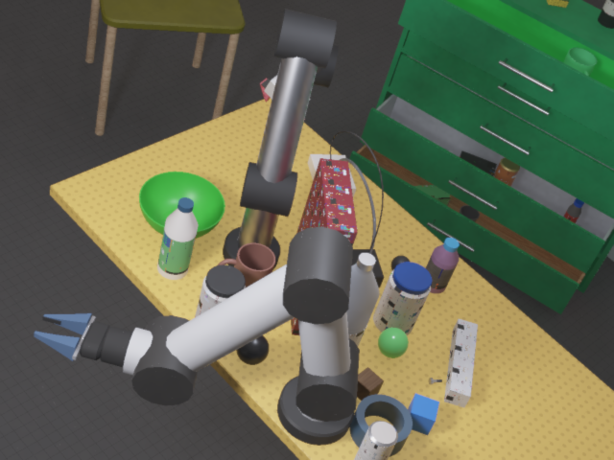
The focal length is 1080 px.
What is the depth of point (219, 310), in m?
1.815
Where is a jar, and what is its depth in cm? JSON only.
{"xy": [403, 297], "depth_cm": 210.6}
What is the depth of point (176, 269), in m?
2.150
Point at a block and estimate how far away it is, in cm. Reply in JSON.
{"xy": [423, 413], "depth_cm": 201.5}
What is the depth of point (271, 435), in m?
2.867
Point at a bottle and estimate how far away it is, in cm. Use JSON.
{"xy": [442, 264], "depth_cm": 224.9}
